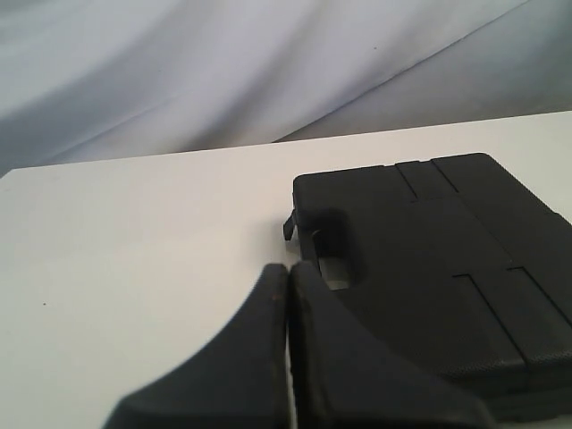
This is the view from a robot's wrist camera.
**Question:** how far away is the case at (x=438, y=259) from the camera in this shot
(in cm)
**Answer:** 30.5 centimeters.

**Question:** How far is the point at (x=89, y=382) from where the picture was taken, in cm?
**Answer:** 34.1 centimeters.

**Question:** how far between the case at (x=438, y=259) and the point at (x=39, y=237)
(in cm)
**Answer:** 46.0 centimeters.

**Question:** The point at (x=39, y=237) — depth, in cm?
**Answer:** 53.3 centimeters.

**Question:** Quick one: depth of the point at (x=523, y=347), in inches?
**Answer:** 9.3 inches.

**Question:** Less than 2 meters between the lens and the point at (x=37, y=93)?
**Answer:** Yep.

